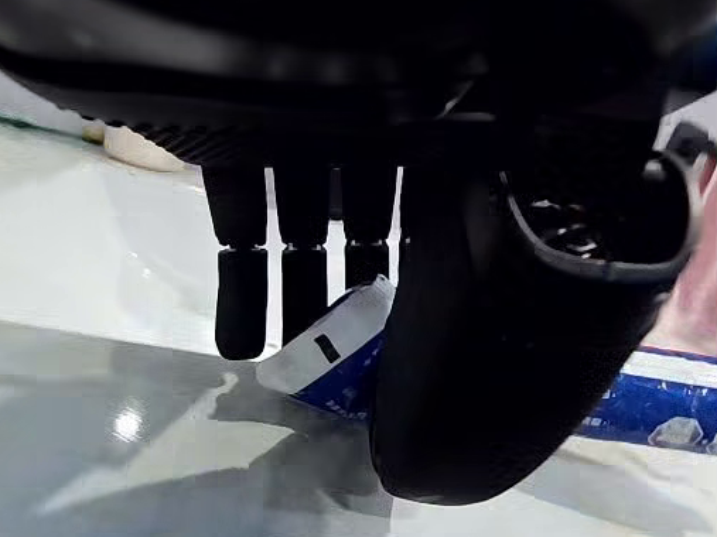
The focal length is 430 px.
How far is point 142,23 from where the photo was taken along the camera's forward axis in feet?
0.156

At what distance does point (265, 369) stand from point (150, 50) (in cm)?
9.2

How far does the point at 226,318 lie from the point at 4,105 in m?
0.522

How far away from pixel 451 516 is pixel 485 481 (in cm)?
9.1

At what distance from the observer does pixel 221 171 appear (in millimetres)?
115

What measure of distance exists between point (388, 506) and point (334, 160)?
0.119 meters

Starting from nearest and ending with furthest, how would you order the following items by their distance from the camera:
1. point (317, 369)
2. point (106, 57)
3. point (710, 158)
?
point (106, 57) → point (317, 369) → point (710, 158)

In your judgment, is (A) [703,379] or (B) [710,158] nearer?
(A) [703,379]

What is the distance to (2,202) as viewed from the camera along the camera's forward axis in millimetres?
342

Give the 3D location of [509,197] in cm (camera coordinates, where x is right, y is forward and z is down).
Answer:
(1.9, 5.4, -0.9)

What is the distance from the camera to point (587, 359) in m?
0.054

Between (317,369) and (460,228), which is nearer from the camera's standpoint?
(460,228)

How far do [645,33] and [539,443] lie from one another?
0.054 meters

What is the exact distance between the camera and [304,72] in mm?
51

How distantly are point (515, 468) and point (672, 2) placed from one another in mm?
64

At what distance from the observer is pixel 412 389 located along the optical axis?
6.5 cm

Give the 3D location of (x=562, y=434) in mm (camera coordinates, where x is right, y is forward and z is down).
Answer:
(31, 63, 25)

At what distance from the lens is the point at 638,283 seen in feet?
0.167

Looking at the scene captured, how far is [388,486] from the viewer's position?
0.081m

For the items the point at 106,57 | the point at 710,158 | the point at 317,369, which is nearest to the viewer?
the point at 106,57

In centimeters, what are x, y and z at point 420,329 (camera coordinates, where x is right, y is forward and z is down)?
(0.9, 6.2, 0.9)

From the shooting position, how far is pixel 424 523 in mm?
139

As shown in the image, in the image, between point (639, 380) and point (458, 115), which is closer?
point (458, 115)
